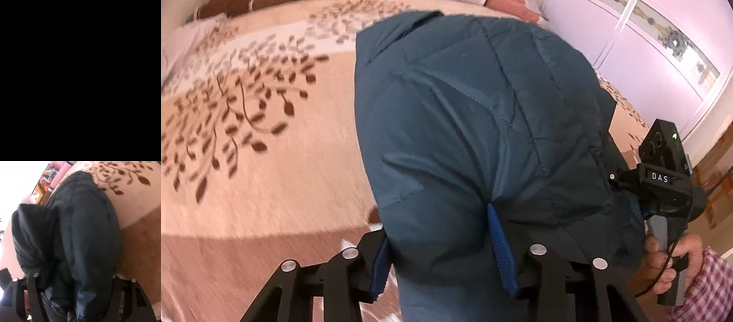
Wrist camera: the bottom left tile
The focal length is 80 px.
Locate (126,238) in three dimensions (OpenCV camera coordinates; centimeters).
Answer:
(7.3, -0.4, 10.4)

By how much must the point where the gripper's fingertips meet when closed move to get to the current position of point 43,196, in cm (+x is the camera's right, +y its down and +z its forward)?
(-56.8, -75.7, 82.9)

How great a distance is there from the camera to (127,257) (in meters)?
0.097

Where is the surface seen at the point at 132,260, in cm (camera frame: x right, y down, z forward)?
(7.7, 2.7, 9.1)

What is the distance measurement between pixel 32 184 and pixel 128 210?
1758 millimetres

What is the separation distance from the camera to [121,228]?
11.5 centimetres

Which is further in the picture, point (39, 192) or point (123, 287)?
point (39, 192)

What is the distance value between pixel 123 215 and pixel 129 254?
0.066 metres

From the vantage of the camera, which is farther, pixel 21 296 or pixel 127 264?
pixel 127 264

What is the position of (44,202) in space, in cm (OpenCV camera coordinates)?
(-51.6, -57.4, 91.2)

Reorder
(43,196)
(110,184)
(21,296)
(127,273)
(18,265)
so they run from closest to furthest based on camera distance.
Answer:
(21,296)
(127,273)
(110,184)
(18,265)
(43,196)

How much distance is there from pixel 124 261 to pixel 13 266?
131.6cm

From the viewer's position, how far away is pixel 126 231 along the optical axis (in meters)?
0.107

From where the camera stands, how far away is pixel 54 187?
72.4 cm

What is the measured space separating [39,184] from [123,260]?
1554 mm

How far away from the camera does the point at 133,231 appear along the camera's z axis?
0.318 feet

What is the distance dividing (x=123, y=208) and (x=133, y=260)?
90mm

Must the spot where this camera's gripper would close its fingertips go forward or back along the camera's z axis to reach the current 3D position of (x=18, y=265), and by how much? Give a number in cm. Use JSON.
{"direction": "forward", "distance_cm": 71.4}

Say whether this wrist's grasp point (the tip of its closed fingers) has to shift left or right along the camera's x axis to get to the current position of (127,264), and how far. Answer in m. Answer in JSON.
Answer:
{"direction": "right", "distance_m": 0.080}

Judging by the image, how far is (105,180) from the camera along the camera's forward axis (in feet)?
0.502

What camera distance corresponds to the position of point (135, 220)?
0.313 feet

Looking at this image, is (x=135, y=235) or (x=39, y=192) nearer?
(x=135, y=235)

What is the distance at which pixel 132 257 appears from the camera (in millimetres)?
91

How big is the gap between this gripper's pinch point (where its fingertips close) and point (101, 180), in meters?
0.230

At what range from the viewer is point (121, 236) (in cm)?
11.2

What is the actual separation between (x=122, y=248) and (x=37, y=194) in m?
1.369

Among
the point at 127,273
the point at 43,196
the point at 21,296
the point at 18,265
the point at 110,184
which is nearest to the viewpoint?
the point at 21,296
